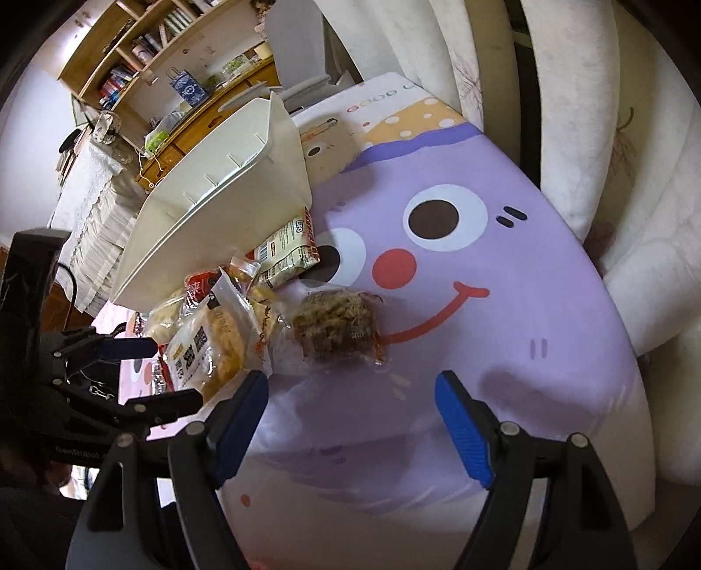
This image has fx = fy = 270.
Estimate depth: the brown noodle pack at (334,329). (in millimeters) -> 162 mm.
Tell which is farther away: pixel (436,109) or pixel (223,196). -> Pixel (436,109).
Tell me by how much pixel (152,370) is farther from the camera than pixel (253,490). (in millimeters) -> 126 mm.
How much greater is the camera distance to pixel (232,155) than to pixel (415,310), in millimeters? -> 196 mm.
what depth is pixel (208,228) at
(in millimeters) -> 218 mm.
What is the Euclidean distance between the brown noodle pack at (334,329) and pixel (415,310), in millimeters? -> 54 mm.
